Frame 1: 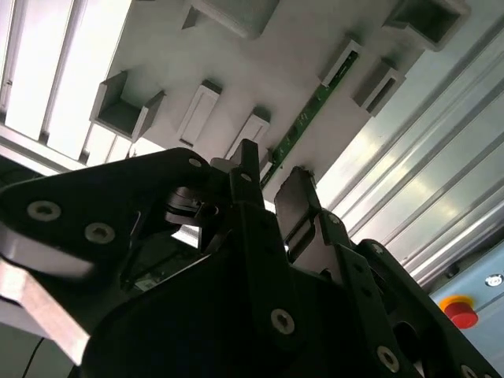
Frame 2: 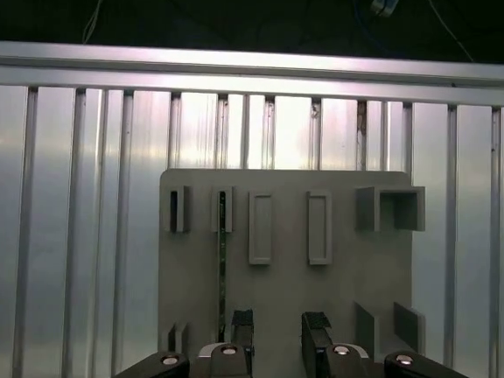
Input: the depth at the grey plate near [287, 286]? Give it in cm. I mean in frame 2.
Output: 27.9 cm
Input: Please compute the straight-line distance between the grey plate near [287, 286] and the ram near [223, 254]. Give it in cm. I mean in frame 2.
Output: 5.8 cm
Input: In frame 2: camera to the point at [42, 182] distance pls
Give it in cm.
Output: 28.7 cm
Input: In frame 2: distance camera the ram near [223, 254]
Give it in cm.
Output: 27.6 cm
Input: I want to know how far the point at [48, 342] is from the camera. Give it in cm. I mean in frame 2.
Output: 28.1 cm
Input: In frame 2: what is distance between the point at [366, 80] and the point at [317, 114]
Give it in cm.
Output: 5.2 cm
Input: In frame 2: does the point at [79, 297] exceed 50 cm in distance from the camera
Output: No
